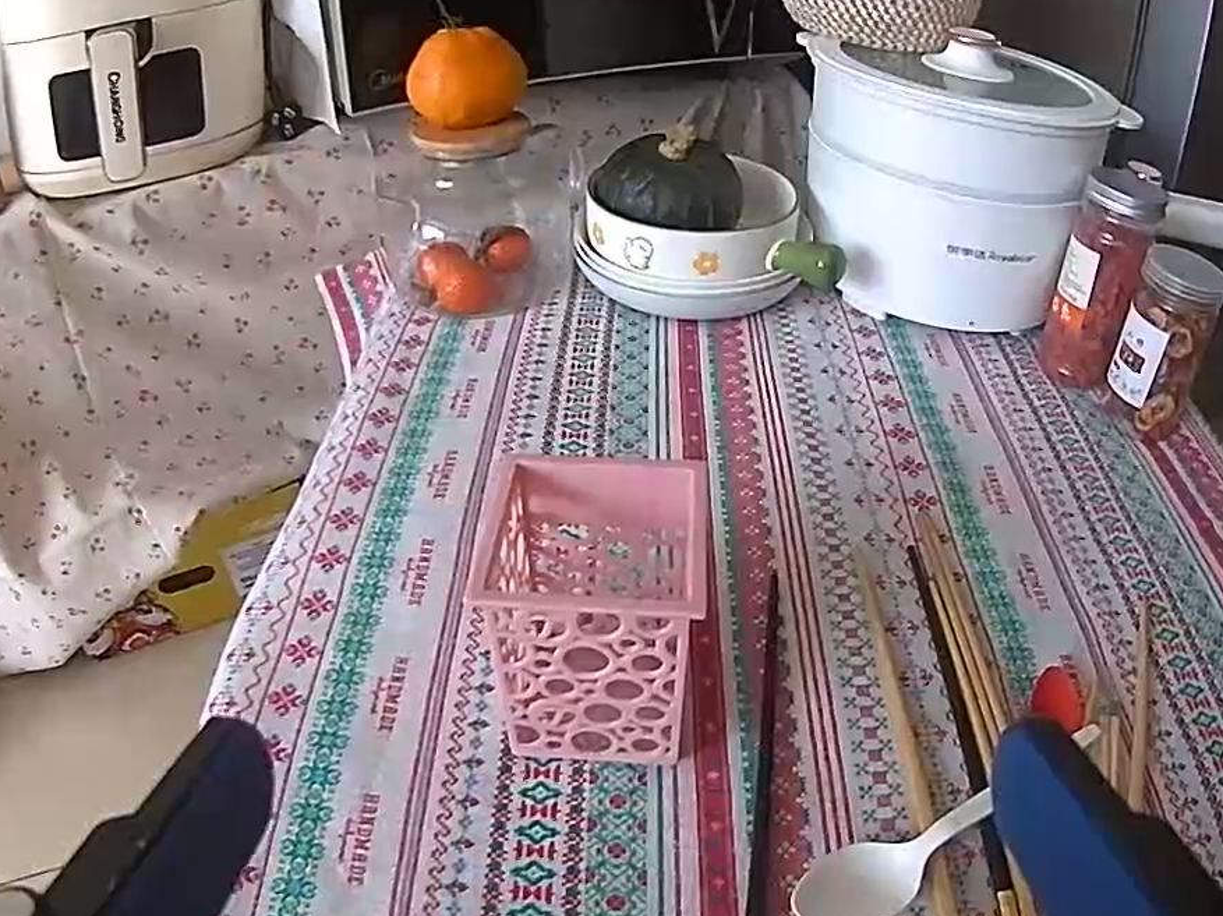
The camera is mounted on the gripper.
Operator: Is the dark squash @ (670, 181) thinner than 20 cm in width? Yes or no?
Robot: Yes.
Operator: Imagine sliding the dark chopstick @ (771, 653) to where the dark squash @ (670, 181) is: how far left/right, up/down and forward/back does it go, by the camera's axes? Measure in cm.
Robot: 3.6 left; 26.9 up; 16.4 forward
